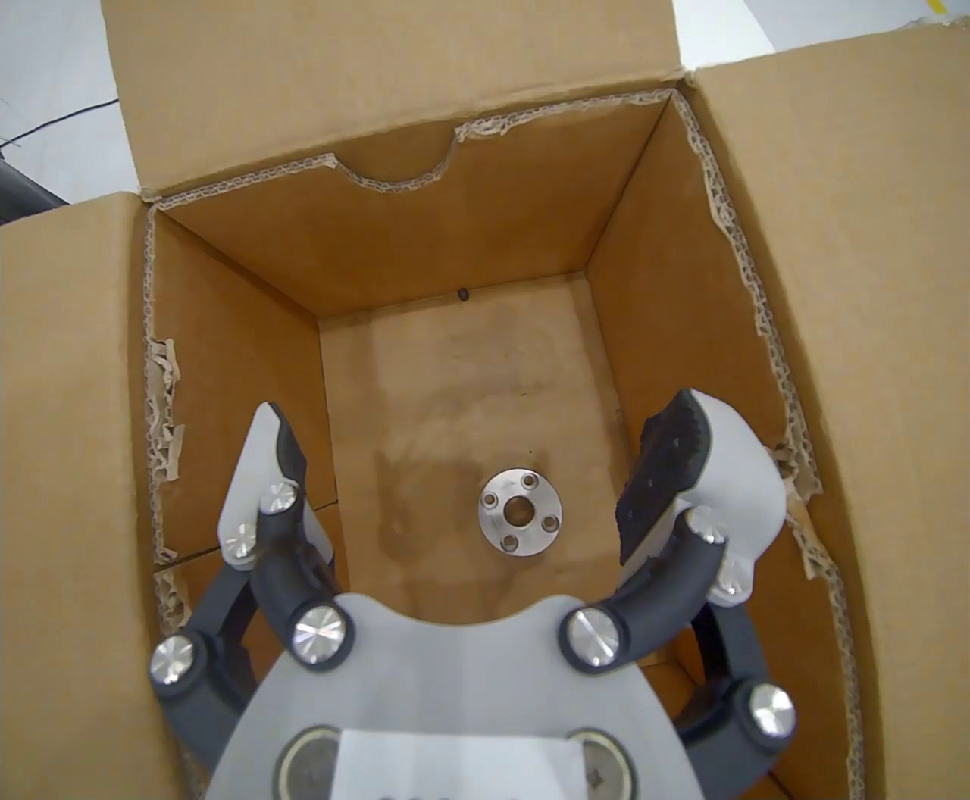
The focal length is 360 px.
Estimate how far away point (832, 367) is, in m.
0.106
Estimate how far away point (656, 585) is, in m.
0.061
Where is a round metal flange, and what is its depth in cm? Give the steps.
Pixel: (520, 509)
Opposite edges: (520, 468), (520, 555)
Apparent size = 555 - 468 = 87 px
True size ≈ 5.6 cm
Distance = focal length · true size / apparent size = 360 · 5.6 / 87 = 23.2 cm
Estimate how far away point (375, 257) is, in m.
0.216
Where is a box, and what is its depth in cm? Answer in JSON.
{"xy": [755, 234], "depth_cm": 11.8}
